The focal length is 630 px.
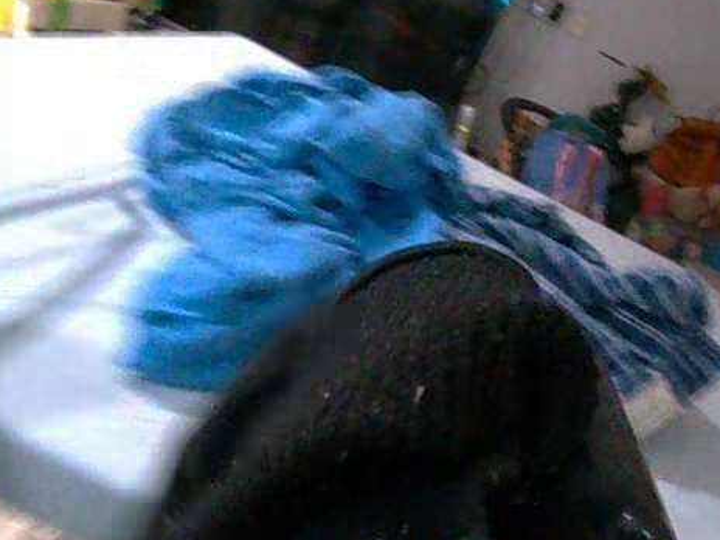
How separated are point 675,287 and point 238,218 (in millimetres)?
256

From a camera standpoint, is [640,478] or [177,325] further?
[177,325]

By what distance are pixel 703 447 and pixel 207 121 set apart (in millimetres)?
394

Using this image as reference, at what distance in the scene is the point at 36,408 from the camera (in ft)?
0.778

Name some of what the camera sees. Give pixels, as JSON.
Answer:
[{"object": "garment", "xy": [443, 382]}]

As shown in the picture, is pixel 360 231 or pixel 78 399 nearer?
pixel 78 399

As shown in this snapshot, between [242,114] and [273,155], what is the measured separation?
5.2 centimetres

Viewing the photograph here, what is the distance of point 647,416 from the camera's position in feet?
1.041

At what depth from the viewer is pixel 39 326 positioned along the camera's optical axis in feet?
0.916

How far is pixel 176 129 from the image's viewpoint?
1.318 feet

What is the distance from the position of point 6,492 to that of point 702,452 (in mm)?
392

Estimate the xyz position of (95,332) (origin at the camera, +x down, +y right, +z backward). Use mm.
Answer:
(29, -119, -289)

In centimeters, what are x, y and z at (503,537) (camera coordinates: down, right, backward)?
(2.8, 1.5, -6.4)

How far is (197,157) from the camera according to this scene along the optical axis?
1.294ft

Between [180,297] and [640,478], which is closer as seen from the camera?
[640,478]

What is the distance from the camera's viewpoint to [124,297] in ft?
1.057

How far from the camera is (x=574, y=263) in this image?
1.193ft

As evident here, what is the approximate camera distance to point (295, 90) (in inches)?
16.42
